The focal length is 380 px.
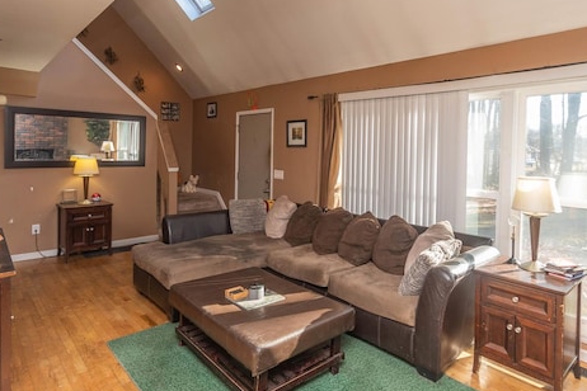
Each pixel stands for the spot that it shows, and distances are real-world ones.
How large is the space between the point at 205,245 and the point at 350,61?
2.47 meters

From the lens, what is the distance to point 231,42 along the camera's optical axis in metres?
5.03

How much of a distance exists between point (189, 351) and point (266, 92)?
3.74 m

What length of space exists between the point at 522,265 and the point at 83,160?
16.4 ft

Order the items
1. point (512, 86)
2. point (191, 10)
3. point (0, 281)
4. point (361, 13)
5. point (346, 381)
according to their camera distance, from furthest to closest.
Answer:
point (191, 10) > point (361, 13) > point (512, 86) > point (346, 381) > point (0, 281)

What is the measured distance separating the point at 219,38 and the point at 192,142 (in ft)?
9.82

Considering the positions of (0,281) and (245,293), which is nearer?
(0,281)

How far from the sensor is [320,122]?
461cm

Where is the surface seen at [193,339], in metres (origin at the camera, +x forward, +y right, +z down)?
(2.71, -0.66, 0.96)

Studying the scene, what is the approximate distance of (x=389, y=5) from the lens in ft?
10.4

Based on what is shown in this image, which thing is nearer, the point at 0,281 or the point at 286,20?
the point at 0,281

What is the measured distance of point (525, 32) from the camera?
2.68 meters

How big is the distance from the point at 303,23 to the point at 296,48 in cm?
43

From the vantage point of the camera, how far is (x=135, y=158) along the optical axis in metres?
5.74

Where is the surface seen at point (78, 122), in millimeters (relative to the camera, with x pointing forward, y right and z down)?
(5263, -2820, -984)

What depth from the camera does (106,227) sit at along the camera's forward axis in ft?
17.2

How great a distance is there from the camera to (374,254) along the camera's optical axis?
10.6ft

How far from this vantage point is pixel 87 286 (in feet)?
13.7

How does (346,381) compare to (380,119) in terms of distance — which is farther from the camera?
(380,119)

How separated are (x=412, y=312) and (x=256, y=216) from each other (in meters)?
2.44

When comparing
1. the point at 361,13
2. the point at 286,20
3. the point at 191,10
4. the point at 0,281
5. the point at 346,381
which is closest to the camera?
the point at 0,281

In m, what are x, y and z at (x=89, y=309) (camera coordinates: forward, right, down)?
(3.62, -1.78, 0.99)

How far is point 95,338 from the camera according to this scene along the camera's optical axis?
10.1ft
